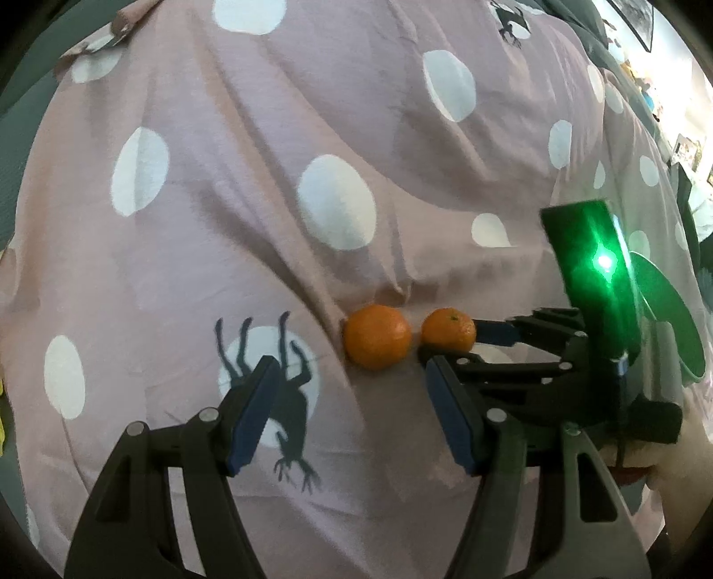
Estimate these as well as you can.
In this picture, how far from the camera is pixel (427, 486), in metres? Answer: 0.133 m
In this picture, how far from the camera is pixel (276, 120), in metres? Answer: 0.161 m
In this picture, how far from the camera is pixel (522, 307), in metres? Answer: 0.234 m
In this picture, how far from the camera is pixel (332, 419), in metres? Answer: 0.129 m
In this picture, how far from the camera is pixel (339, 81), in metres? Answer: 0.169 m
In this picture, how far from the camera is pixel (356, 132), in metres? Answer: 0.195 m
